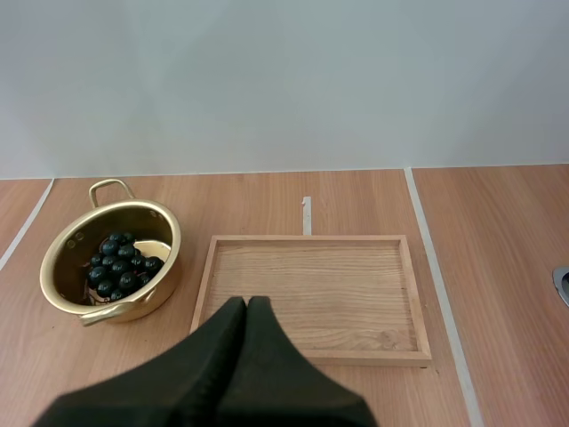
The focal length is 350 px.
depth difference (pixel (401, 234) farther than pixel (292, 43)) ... 6.4 cm
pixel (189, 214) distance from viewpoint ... 53.6 cm
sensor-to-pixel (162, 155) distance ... 56.5 cm
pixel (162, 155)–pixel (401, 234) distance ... 39.3 cm
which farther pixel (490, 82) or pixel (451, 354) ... pixel (490, 82)
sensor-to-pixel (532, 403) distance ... 34.0 cm
